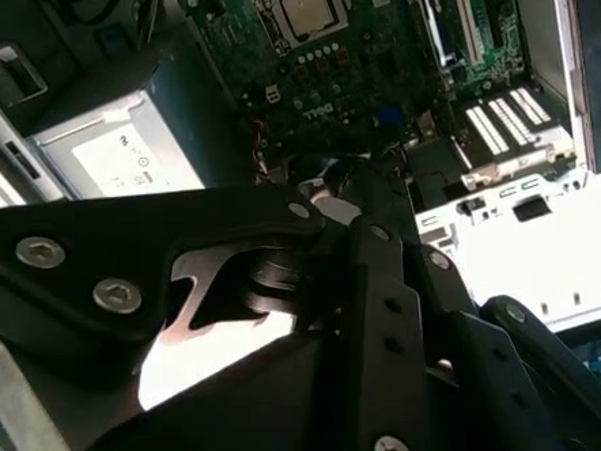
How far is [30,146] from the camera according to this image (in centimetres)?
33.5

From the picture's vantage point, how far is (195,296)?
99 mm

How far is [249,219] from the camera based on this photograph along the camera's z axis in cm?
10.6

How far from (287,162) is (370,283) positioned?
40.1 cm

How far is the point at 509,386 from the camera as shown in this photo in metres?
0.08

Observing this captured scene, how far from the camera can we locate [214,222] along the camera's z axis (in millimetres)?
100

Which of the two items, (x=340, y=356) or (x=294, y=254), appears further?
(x=294, y=254)

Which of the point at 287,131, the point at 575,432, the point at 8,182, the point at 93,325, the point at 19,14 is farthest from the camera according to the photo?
the point at 287,131

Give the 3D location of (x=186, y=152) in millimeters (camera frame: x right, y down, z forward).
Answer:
(-72, -46, 348)

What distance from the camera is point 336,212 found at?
131mm

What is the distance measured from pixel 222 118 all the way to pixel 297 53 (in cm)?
8.2

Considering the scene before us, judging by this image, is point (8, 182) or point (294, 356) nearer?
point (294, 356)

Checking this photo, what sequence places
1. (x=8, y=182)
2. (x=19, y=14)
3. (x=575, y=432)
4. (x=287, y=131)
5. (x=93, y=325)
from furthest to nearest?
(x=287, y=131)
(x=19, y=14)
(x=8, y=182)
(x=575, y=432)
(x=93, y=325)

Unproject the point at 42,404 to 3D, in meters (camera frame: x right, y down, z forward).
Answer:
(-0.032, 0.023, 0.069)

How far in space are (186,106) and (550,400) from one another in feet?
1.08

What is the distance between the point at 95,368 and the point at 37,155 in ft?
0.98

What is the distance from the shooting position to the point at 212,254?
97 mm

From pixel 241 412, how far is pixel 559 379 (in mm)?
65

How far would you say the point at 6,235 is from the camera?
0.254 ft

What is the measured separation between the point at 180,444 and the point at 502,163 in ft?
1.19

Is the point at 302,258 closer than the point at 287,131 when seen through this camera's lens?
Yes

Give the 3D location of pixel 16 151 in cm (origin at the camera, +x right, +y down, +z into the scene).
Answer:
(-16.8, -4.4, 32.9)

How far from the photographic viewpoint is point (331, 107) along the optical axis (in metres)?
0.48
